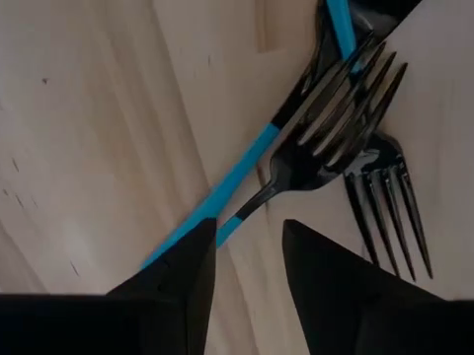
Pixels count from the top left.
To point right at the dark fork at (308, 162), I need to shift 0.016 metres to the right and 0.026 metres up.
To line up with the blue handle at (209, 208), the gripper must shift left.
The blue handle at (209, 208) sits 0.133 metres from the camera.
